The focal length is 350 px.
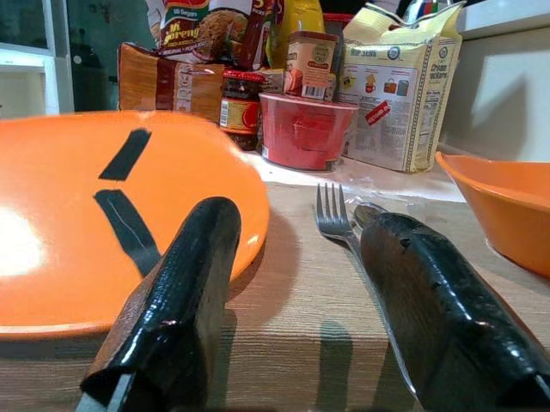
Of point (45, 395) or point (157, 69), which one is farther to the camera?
point (157, 69)

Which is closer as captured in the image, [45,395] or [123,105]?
[45,395]

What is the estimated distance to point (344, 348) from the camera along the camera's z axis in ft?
0.507

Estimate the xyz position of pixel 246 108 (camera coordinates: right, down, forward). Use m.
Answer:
(-0.042, -0.135, 0.497)

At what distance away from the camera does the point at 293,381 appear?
16.0 centimetres

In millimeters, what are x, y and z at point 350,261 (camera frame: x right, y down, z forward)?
(48, 38, 222)

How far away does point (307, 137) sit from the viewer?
16.73 inches

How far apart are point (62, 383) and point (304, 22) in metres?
0.533

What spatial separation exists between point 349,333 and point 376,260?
76mm

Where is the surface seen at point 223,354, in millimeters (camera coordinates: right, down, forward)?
(-23, 67, 151)

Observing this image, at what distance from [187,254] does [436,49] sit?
481 millimetres

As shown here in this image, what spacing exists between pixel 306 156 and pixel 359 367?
12.07 inches

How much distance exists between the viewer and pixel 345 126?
436mm

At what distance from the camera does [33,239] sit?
0.531ft

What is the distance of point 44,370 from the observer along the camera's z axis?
0.468 feet

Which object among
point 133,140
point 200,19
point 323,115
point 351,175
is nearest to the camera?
point 133,140

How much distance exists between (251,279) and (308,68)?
33.1 cm

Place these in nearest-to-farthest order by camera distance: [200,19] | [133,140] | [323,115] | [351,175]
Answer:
[133,140], [323,115], [351,175], [200,19]

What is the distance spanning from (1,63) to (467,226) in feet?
6.637

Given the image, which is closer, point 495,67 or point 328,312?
point 328,312

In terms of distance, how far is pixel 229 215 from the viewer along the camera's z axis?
0.091m

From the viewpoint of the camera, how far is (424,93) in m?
0.463

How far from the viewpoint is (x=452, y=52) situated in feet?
1.507
